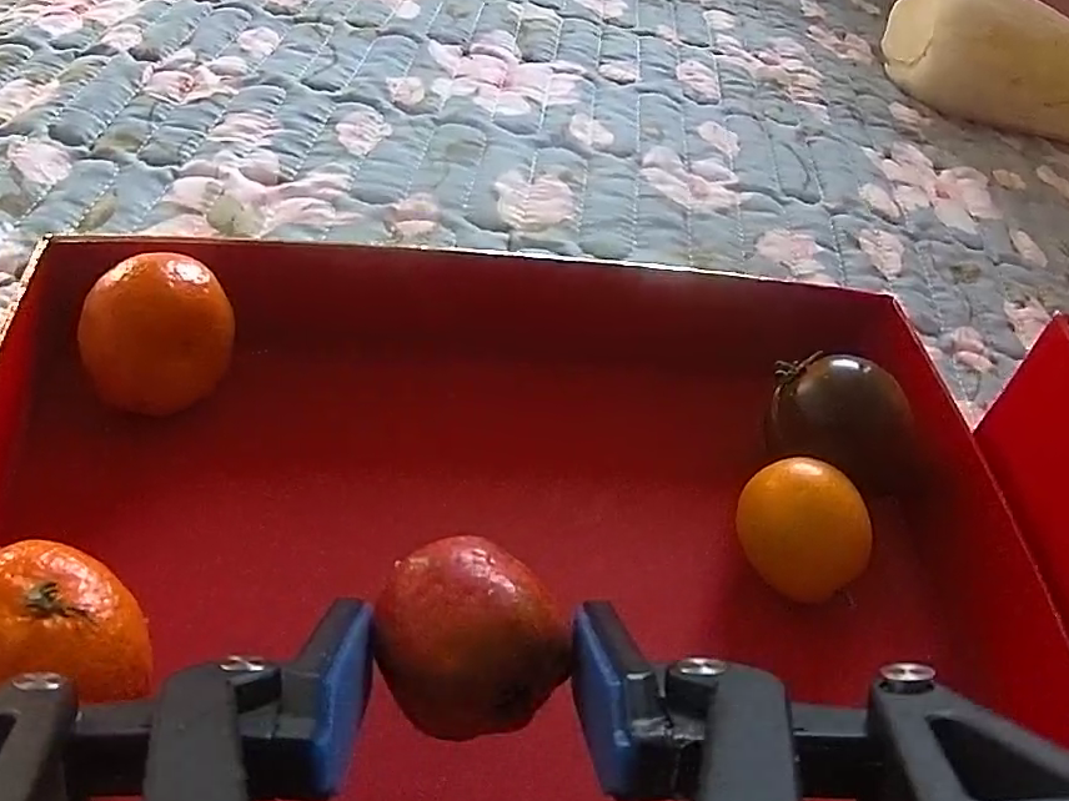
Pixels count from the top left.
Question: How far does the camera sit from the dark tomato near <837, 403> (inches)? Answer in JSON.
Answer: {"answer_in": 8.5}

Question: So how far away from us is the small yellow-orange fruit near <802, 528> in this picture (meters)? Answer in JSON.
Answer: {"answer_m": 0.201}

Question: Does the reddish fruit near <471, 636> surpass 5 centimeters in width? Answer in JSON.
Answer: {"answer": false}

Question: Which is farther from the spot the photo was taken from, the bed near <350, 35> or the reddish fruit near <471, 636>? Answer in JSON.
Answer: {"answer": "bed"}

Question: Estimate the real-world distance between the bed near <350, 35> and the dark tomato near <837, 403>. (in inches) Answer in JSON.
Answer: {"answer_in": 10.8}

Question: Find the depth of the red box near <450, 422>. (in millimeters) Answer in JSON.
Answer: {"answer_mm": 234}

